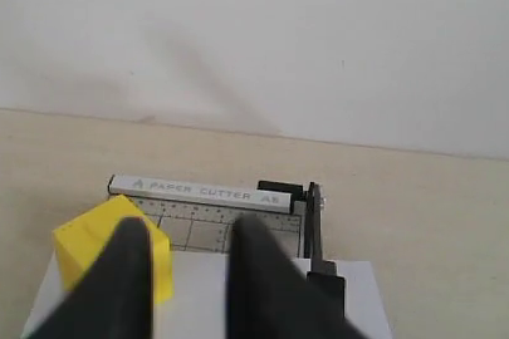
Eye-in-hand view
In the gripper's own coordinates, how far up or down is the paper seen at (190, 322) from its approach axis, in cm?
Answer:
Down: 23.8 cm
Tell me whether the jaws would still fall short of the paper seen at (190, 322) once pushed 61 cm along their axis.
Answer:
No
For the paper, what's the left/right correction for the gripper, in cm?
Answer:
Right: 0.2 cm
